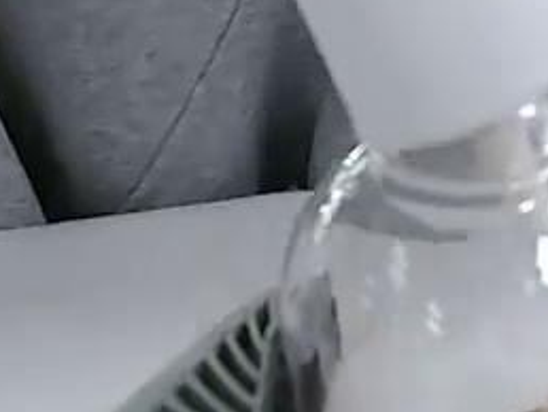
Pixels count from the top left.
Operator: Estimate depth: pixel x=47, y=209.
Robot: 448 millimeters
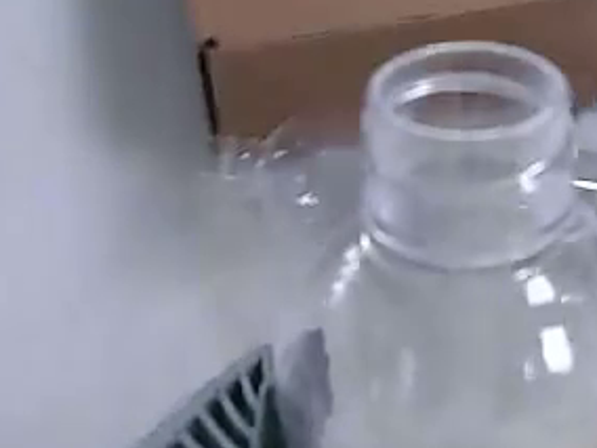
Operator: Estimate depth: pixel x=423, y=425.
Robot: 130 millimeters
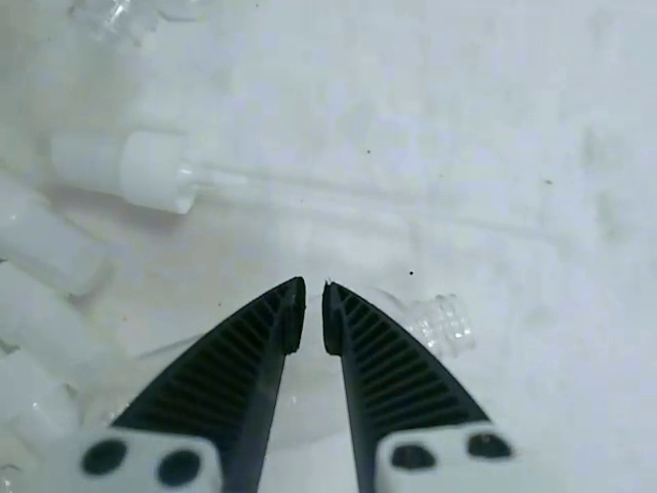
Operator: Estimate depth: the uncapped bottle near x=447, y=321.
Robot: 167 millimeters
